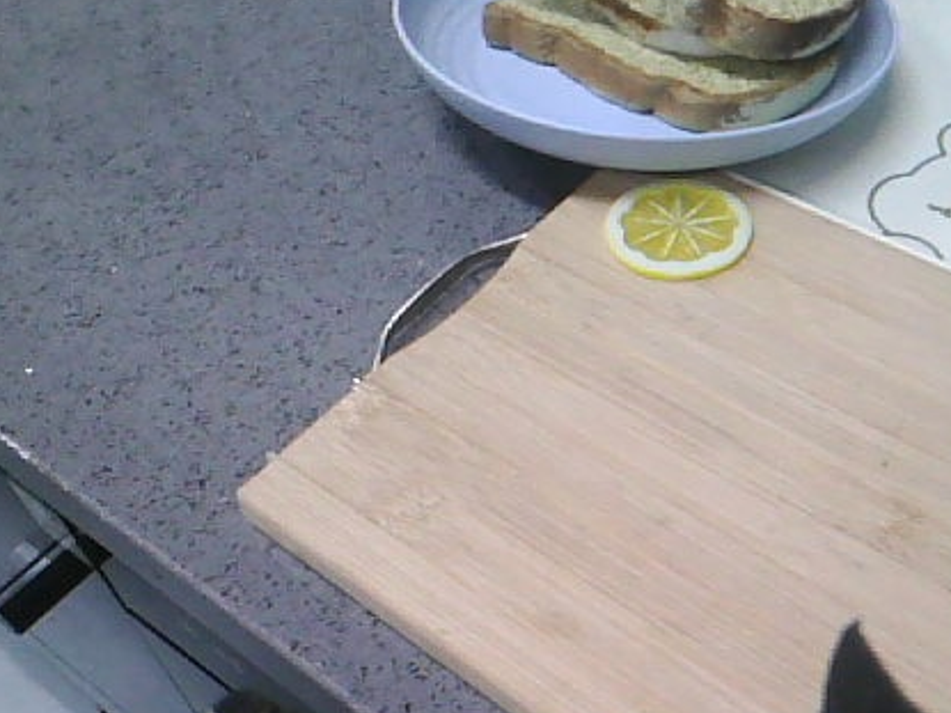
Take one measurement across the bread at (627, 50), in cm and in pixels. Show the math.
True size ≈ 15.1 cm
Endpoints: (487, 8), (805, 103)
Size in the image = √((805 − 487)² + (103 − 8)²) = 332 px
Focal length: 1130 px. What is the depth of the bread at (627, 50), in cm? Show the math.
Depth = focal length × true size / size in the image = 1130 × 15.1 / 332 = 51.4 cm
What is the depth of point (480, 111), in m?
0.469
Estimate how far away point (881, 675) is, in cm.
11.0
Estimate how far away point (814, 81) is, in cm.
47.9
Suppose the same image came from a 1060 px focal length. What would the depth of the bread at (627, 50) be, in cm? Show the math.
Depth = focal length × true size / size in the image = 1060 × 15.1 / 332 = 48.2 cm
